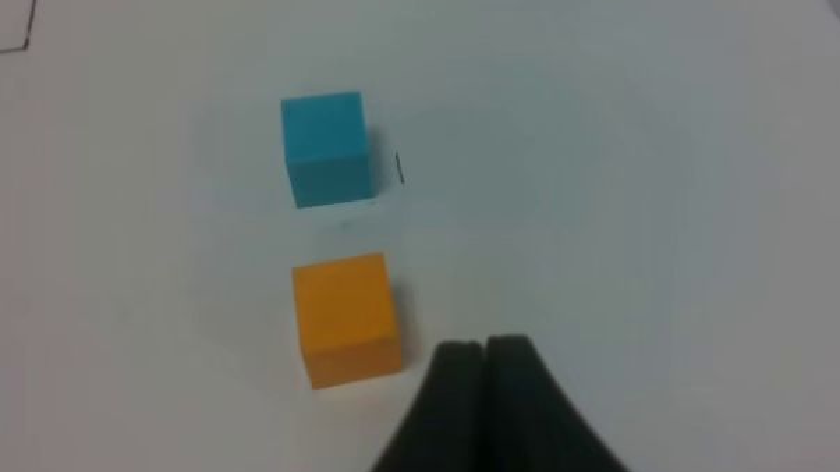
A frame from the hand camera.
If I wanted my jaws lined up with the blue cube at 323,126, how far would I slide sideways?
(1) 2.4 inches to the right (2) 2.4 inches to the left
2
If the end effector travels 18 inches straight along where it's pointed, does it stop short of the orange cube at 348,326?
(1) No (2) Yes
1
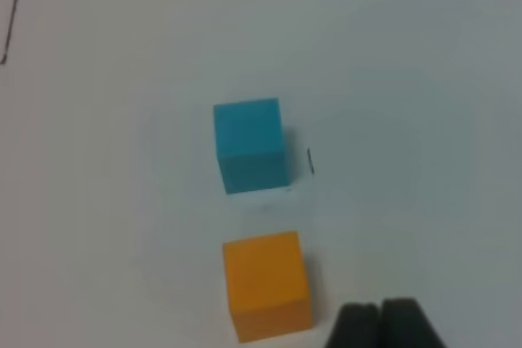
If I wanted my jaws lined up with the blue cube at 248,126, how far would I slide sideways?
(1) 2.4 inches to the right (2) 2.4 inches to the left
2
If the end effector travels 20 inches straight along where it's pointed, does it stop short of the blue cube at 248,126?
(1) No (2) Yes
1
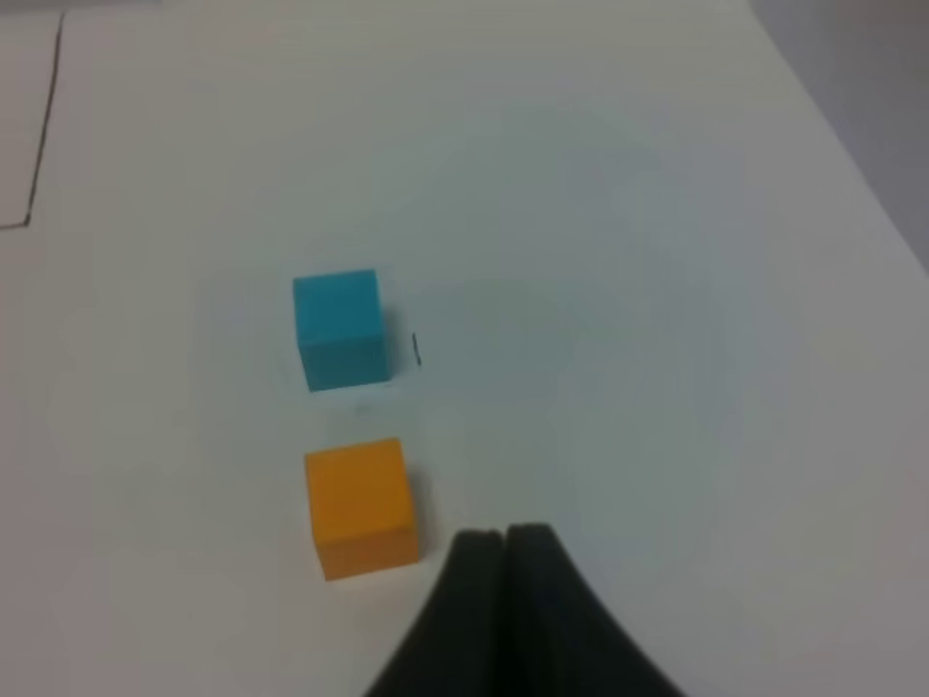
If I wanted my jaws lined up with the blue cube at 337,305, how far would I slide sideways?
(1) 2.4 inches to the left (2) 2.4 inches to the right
1
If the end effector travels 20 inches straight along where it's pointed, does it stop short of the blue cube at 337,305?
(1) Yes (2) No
2
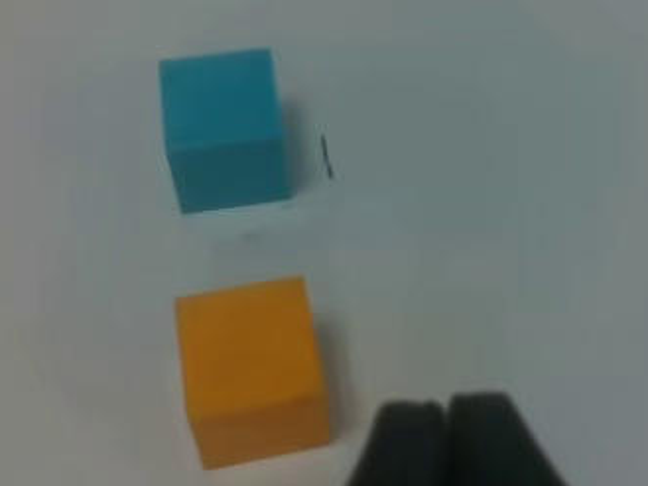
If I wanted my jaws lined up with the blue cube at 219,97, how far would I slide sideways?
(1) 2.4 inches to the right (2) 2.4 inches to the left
2
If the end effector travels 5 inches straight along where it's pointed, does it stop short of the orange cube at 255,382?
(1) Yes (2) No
1
